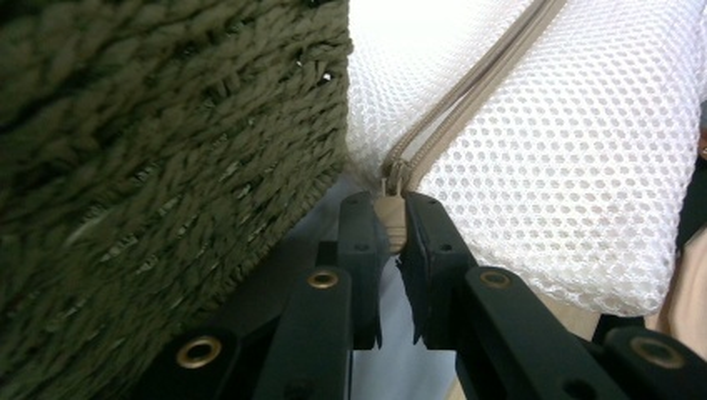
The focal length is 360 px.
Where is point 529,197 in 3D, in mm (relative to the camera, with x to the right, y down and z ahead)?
(48, -1, 98)

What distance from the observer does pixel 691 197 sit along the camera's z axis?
25.9cm

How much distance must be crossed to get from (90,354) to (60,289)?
0.022 meters

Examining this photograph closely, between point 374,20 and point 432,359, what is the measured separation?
163 millimetres

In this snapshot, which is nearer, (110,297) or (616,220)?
(110,297)

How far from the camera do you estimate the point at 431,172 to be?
10.3cm

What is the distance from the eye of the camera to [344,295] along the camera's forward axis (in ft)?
0.213

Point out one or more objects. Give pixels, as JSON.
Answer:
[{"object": "zipper", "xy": [476, 82]}]

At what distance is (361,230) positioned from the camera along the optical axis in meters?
0.083

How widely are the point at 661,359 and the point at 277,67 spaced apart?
8.1cm

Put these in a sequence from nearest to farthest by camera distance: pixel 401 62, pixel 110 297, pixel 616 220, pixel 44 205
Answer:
pixel 44 205 < pixel 110 297 < pixel 616 220 < pixel 401 62

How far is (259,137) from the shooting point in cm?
8.1

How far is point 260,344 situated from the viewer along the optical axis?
0.212ft

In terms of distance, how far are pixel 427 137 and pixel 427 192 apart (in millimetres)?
18

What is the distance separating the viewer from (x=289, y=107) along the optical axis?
0.084m

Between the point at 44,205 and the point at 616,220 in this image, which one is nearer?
the point at 44,205

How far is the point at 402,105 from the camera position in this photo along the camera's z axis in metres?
0.126

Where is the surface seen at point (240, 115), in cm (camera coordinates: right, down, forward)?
(-2.2, -1.7, 7.1)
